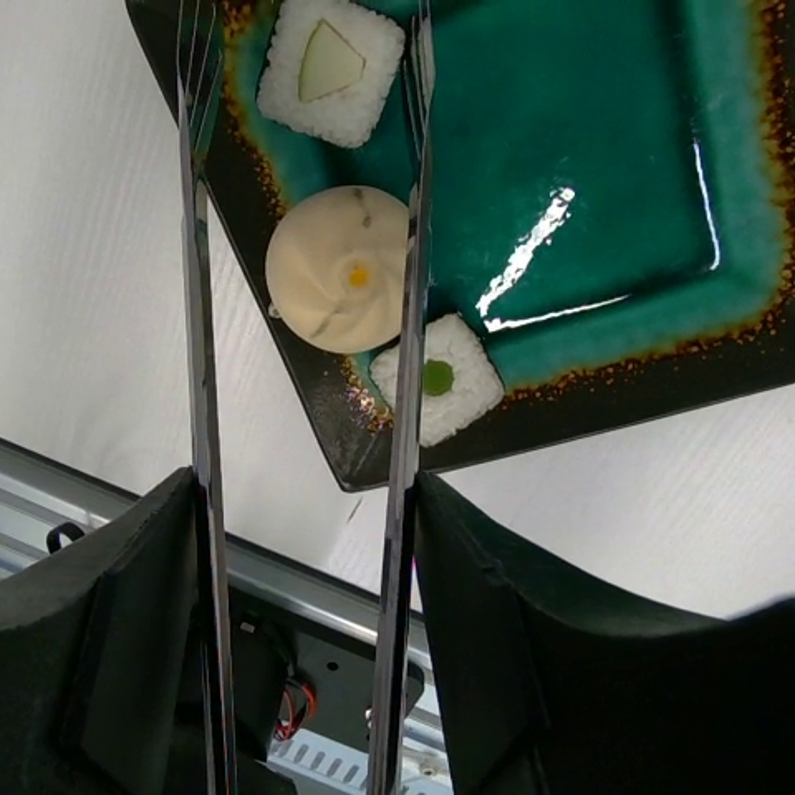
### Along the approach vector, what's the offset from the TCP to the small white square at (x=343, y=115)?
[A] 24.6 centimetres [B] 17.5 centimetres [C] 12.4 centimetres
C

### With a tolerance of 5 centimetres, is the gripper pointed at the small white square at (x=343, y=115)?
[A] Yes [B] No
A

